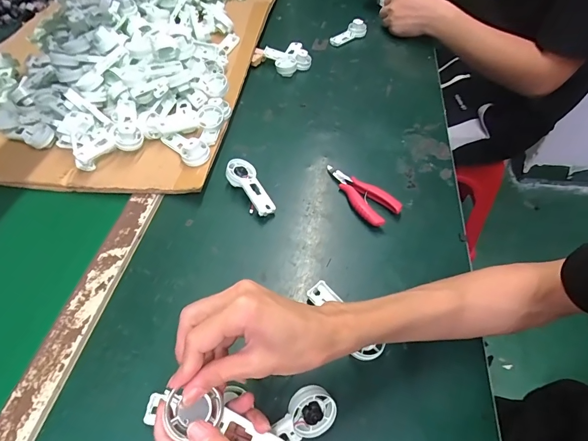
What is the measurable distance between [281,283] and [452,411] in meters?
0.207

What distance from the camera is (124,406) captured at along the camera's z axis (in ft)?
1.055

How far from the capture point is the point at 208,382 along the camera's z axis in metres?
0.249

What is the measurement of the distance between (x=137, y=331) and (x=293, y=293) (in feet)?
0.551

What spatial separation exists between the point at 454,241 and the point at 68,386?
1.464 ft

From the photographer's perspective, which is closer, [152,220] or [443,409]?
[443,409]

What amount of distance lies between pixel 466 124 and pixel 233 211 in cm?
60.6

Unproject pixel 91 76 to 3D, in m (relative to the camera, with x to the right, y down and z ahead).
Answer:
(-0.308, -0.219, 0.535)

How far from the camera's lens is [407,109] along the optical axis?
1.977ft

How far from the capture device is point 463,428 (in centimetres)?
31.3

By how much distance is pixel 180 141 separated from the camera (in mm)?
522

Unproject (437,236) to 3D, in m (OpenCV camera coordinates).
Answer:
(0.181, 0.021, 0.444)

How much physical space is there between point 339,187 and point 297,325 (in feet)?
0.906

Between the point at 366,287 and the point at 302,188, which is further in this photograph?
the point at 302,188

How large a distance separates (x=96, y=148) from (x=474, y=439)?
549mm

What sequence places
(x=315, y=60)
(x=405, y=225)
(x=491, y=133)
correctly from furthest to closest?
(x=491, y=133), (x=315, y=60), (x=405, y=225)

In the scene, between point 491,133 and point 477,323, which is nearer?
point 477,323

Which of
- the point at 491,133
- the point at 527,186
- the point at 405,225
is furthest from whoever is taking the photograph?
the point at 527,186

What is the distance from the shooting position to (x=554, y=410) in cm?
41.2

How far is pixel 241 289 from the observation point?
256 mm

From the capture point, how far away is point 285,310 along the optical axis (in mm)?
254

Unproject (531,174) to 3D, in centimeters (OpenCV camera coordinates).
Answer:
(91.6, -17.7, 135.6)

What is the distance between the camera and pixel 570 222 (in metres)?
1.268
